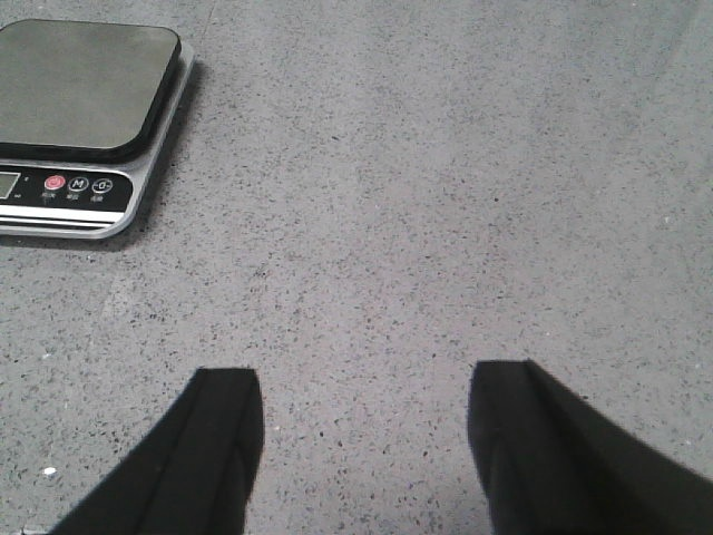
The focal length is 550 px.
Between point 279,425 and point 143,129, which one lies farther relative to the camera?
point 143,129

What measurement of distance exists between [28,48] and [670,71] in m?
0.523

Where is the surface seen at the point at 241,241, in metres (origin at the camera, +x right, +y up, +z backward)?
(-0.071, 0.008, -0.347)

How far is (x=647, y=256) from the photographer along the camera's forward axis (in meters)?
0.355

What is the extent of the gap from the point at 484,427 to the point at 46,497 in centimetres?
23.5

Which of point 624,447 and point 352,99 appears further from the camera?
point 352,99

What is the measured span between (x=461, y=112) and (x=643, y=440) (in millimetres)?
270

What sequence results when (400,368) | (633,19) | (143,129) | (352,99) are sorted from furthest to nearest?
(633,19) > (352,99) > (143,129) > (400,368)

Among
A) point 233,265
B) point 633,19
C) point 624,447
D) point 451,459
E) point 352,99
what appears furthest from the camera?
point 633,19

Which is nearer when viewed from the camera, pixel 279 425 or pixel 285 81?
pixel 279 425

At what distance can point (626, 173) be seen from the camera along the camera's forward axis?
1.324 ft

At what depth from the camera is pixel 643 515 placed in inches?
2.58

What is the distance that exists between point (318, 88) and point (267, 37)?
0.086 metres

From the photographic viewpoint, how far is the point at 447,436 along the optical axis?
27.5 cm

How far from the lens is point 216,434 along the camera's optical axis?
0.277 ft

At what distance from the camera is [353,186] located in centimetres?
38.2

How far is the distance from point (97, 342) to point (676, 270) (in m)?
0.348

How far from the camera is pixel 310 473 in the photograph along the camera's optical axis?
0.858 ft

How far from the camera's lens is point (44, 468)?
25.7 centimetres

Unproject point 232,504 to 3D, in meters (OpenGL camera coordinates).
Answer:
(-0.018, -0.037, -0.083)

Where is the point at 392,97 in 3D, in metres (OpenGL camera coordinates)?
(0.032, 0.128, -0.448)

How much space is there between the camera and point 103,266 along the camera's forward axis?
329mm

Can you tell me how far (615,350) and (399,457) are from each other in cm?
14.0
